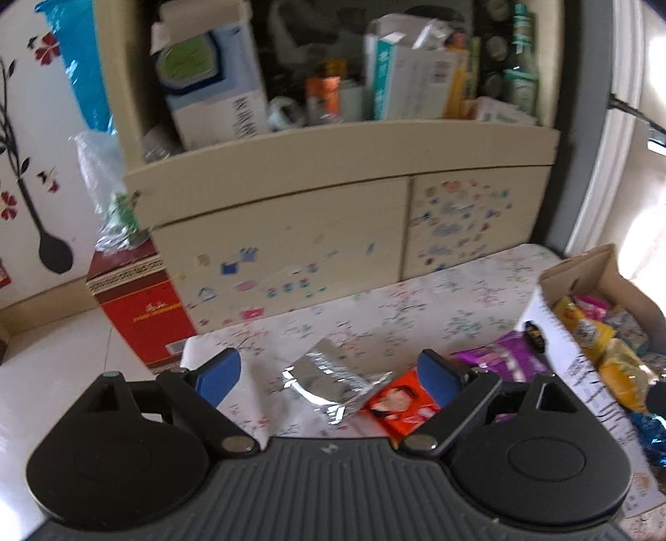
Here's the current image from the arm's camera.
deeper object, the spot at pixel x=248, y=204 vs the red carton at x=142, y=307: the red carton at x=142, y=307
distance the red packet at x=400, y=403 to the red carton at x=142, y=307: 19 inches
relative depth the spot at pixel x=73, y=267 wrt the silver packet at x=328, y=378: 16 inches
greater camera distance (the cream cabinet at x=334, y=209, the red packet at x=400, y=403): the cream cabinet
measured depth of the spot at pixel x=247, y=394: 11 inches
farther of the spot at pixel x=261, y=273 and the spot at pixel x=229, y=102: the spot at pixel x=261, y=273
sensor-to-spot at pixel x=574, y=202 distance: 16 inches
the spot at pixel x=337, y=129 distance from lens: 10 inches
